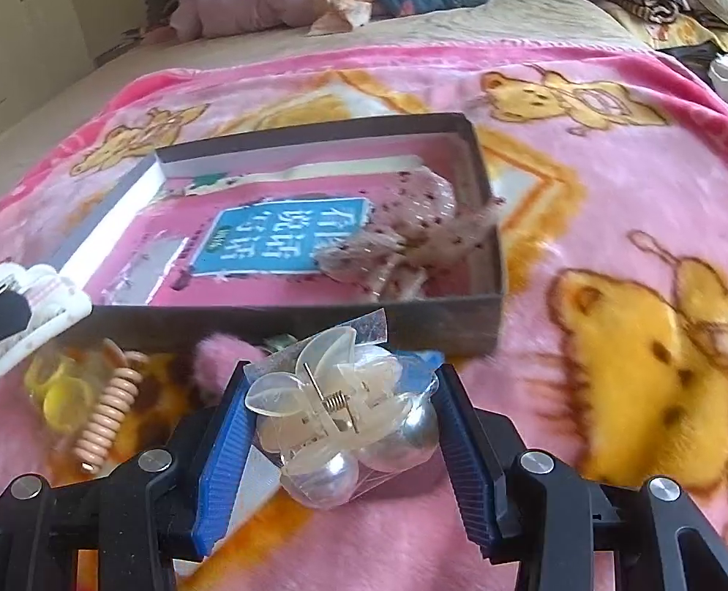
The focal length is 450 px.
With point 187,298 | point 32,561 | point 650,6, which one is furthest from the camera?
point 650,6

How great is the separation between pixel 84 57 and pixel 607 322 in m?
3.266

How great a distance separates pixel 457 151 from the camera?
0.362 m

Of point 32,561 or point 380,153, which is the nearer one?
point 32,561

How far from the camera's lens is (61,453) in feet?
0.657

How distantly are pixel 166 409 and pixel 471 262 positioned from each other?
17.9cm

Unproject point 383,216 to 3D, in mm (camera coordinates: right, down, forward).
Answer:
(12, -47, 263)

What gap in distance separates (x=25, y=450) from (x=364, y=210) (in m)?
0.283

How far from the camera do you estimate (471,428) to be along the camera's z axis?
3.58 inches

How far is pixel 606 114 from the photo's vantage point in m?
0.401

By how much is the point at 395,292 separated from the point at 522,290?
2.90 inches

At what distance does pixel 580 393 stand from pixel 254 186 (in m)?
0.304

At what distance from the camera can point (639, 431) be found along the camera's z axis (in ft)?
0.539

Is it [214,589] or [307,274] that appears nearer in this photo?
[214,589]

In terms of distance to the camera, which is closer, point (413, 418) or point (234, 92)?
point (413, 418)

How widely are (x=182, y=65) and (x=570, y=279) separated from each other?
3.816 feet

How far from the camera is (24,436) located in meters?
0.208

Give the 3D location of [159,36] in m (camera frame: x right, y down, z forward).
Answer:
(-0.884, -1.117, 1.568)

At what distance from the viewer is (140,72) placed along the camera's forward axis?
113.3cm

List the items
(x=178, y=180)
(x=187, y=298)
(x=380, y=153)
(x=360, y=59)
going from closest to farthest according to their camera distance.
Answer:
(x=187, y=298) → (x=380, y=153) → (x=178, y=180) → (x=360, y=59)

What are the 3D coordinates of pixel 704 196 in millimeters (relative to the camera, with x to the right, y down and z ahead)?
(275, -73, 277)

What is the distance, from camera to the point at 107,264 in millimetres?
325

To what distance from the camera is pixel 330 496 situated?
10.3cm
